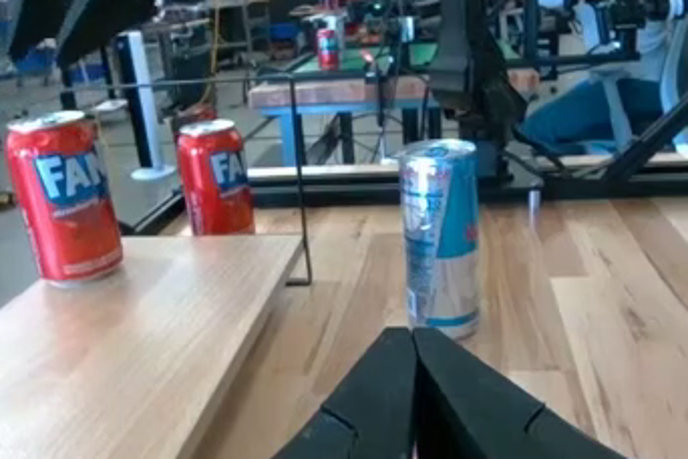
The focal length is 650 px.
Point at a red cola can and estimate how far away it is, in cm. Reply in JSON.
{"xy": [210, 145], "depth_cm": 63.3}
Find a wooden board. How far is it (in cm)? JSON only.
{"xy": [79, 387], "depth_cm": 36.4}
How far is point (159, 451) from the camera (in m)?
0.30
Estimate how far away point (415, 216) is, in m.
0.45
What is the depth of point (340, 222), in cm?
72.1
